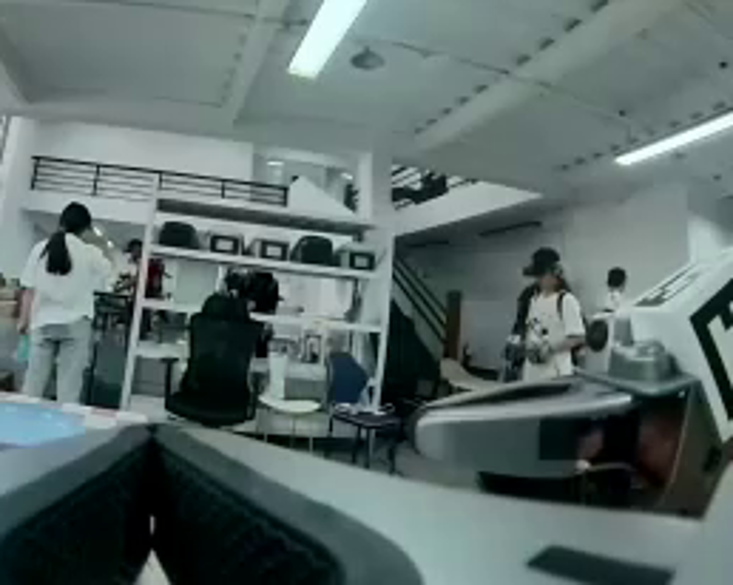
I'm trying to tell which is farther from the camera, the spot at pixel (55,268) or the plate seen at (18,424). the spot at pixel (55,268)
I'm trying to tell which is farther from the camera, the spot at pixel (342,398) or the spot at pixel (245,404). the spot at pixel (342,398)
I'm trying to tell which is farther from the camera, the spot at pixel (123,401) or the spot at pixel (120,4). the spot at pixel (123,401)
I'm trying to tell which is farther from the camera, the spot at pixel (66,379) or the spot at pixel (382,120). the spot at pixel (382,120)
Work out how far the spot at pixel (123,401) is from the plate seen at (18,424). Use metres. 2.48 m
